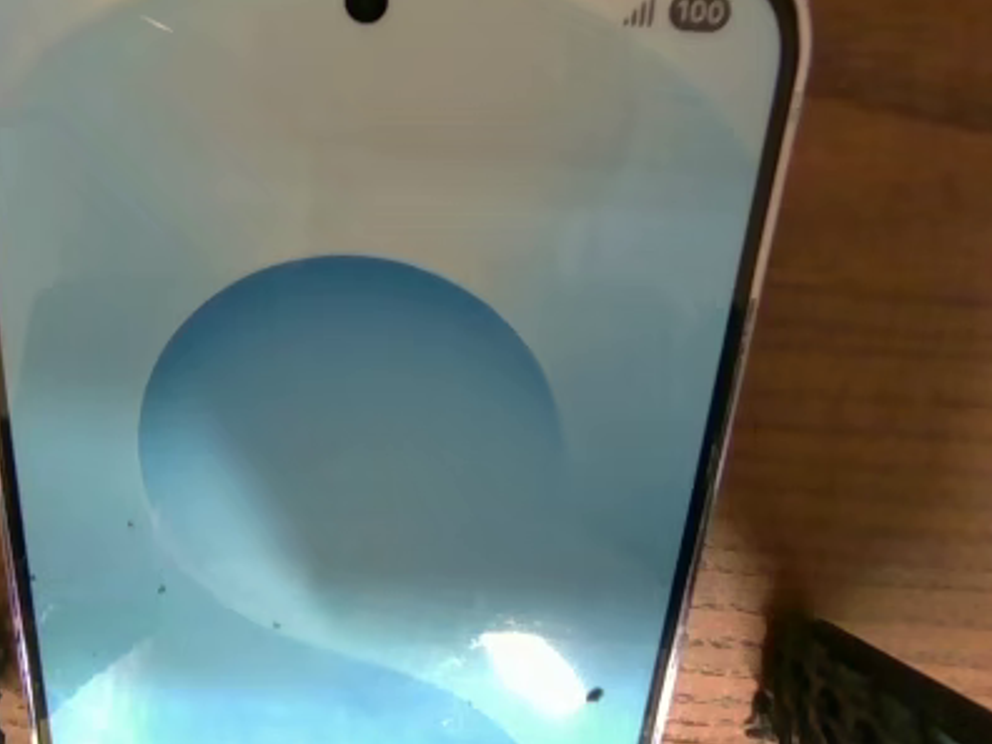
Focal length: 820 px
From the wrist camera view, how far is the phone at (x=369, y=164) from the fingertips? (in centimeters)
5.8
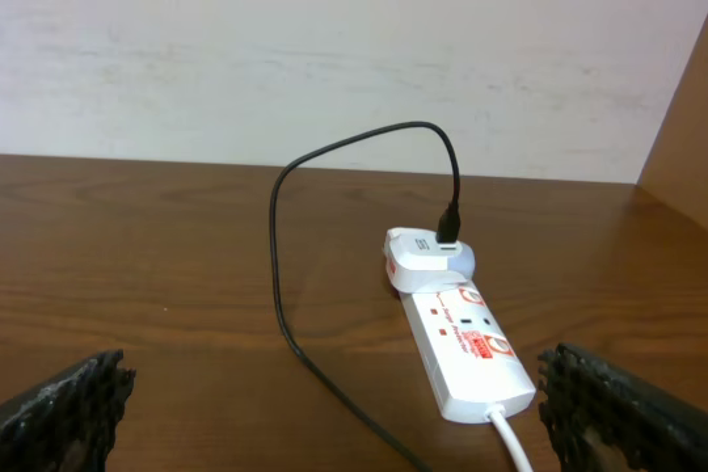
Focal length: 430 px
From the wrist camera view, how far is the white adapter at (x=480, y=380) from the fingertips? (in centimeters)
21.2
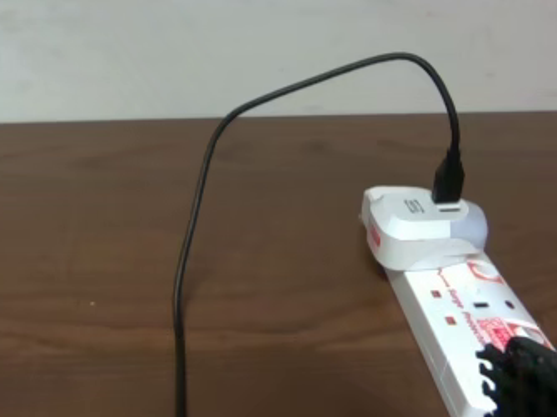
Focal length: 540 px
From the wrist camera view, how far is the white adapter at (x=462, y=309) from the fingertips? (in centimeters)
24.9
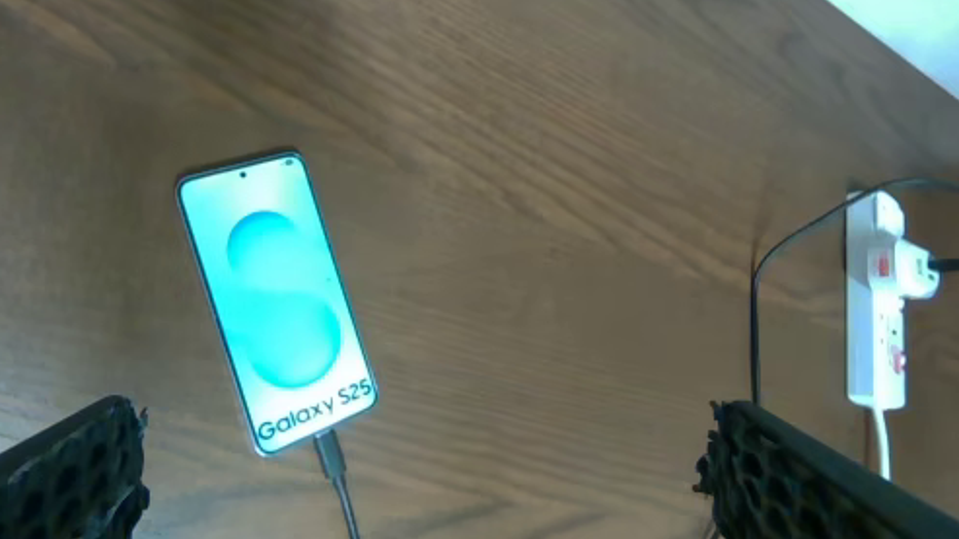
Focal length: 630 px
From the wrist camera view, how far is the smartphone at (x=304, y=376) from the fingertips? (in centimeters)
24.4
